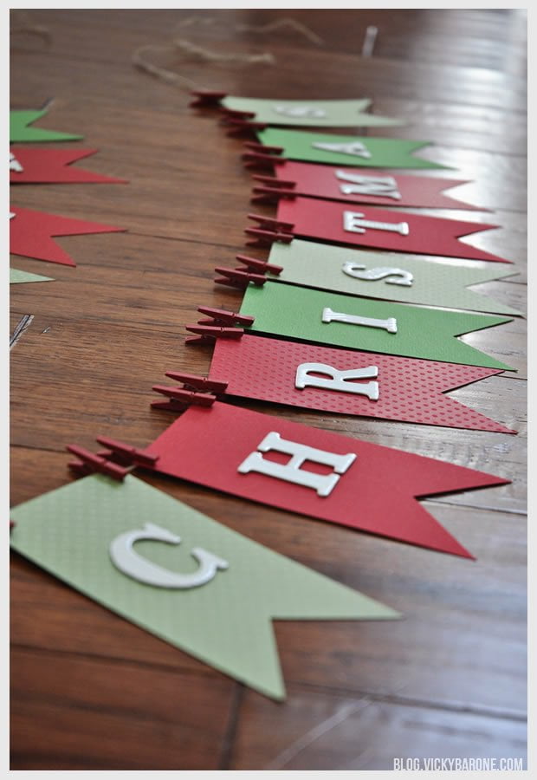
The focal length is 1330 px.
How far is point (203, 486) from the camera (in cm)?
49.9
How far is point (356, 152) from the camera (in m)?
0.755
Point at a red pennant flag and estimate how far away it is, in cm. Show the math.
Position in the image: (313, 471)
Edge pixels: (162, 435), (507, 482)
Apparent size = sqrt((507 - 162)^2 + (482 - 435)^2) = 348 px
Actual size ≈ 13.3 cm
Distance from the camera = focal length * actual size / apparent size = 1330 * 13.3 / 348 = 50.8 cm
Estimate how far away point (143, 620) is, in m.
0.448
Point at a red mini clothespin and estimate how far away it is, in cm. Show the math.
Position in the image: (187, 393)
Edge pixels: (152, 401), (227, 386)
Apparent size = sqrt((227 - 152)^2 + (401 - 386)^2) = 76 px
Actual size ≈ 3.1 cm
Distance from the camera = focal length * actual size / apparent size = 1330 * 3.1 / 76 = 54.2 cm
